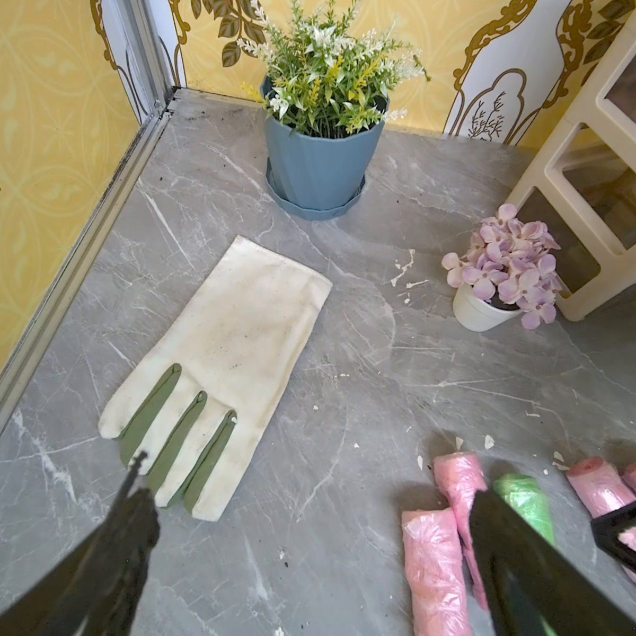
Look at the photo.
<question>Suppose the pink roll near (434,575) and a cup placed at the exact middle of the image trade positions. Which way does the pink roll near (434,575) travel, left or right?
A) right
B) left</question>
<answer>B</answer>
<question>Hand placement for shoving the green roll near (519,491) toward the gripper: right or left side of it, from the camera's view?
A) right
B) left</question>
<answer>A</answer>
